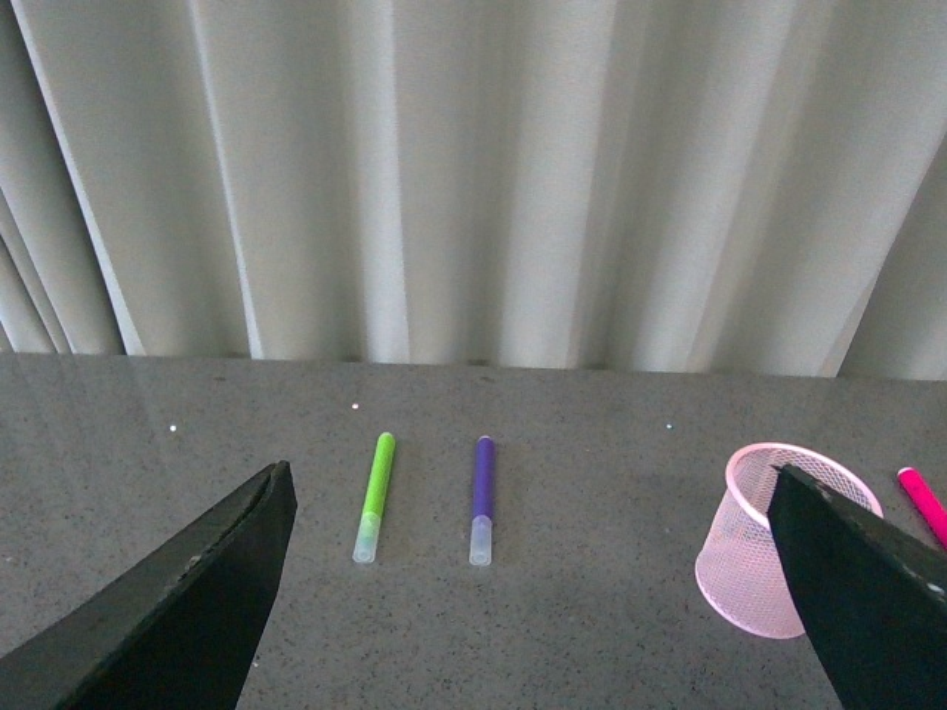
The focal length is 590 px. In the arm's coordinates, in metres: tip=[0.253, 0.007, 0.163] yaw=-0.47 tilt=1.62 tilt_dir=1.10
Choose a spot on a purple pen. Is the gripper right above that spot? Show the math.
Purple pen: at (483, 499)
Where the gripper would land: below the image
Gap right in the image ≈ 0.008 m
Gap up in the image ≈ 0.290 m
Image right, in the arm's axes = (cos(yaw), sin(yaw)) = (cos(-0.47), sin(-0.47)) = (0.892, -0.453)
Image up, in the arm's axes = (-sin(yaw), cos(yaw)) = (0.453, 0.892)
Move = gap right × image right + gap up × image up = 0.008 × (0.892, -0.453) + 0.290 × (0.453, 0.892) = (0.139, 0.255) m
Goal = tip + move = (0.253, 0.007) + (0.139, 0.255) = (0.392, 0.262) m
Distance to move = √(0.139² + 0.255²) = 0.290 m
Lined up (within 0.02 m)? 0.290 ≥ 0.02, so no
